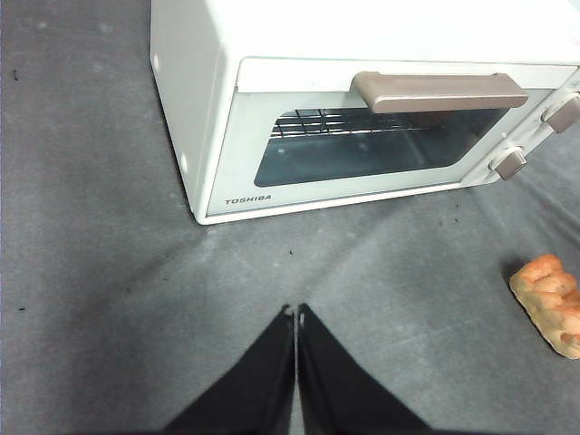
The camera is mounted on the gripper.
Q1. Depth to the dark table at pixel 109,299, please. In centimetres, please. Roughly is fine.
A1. about 32 cm

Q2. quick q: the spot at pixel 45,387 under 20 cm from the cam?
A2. no

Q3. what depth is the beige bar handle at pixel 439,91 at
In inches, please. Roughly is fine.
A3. about 10 in

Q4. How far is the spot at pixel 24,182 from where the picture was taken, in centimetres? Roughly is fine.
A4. about 35 cm

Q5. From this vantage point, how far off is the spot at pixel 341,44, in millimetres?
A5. about 234 mm

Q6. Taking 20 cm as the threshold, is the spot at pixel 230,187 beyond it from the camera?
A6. yes

